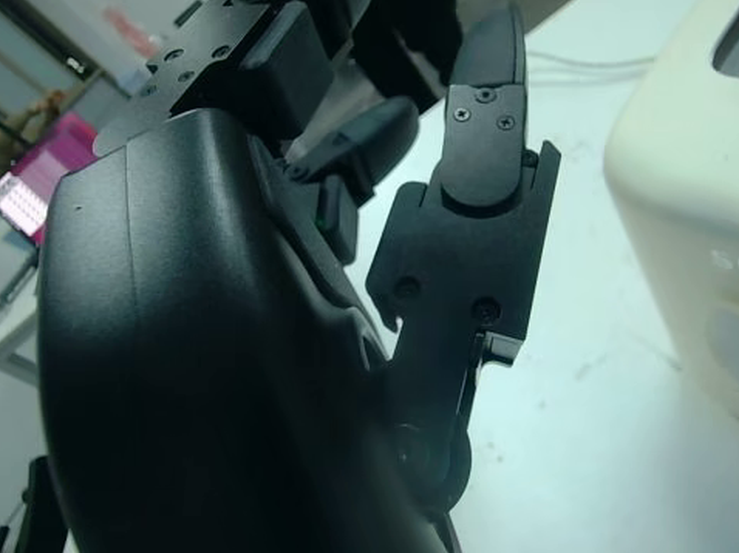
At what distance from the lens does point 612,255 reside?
271 millimetres

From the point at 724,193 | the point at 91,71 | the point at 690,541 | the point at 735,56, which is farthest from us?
the point at 91,71

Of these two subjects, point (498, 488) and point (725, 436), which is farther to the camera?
point (498, 488)

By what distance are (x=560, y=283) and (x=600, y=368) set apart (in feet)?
0.196

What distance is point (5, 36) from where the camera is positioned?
2762mm

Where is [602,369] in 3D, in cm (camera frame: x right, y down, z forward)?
(12.3, 4.9, 24.1)

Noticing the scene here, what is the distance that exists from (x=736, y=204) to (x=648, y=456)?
0.151 metres

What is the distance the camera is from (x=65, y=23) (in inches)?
120.88

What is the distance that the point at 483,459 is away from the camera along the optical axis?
0.255 m

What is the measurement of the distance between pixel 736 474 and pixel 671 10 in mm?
368

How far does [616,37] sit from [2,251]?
93.02 inches

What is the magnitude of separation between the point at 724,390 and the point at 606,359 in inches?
2.57

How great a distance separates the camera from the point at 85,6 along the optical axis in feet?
9.863

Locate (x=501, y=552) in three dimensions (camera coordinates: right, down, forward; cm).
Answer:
(6.3, 12.9, 22.6)

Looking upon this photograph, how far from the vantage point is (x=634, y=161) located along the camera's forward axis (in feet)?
0.401

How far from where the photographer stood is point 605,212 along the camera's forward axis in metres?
0.290

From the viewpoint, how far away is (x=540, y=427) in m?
0.245

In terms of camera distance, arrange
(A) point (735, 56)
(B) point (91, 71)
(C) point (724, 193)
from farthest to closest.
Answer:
(B) point (91, 71) → (A) point (735, 56) → (C) point (724, 193)

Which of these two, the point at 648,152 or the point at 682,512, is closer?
the point at 648,152

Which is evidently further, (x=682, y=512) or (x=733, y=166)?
(x=682, y=512)

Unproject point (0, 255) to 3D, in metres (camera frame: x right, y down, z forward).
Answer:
(-1.517, -0.090, 1.963)

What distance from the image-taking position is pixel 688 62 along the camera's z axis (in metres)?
0.129

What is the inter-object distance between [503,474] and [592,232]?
15.6 cm
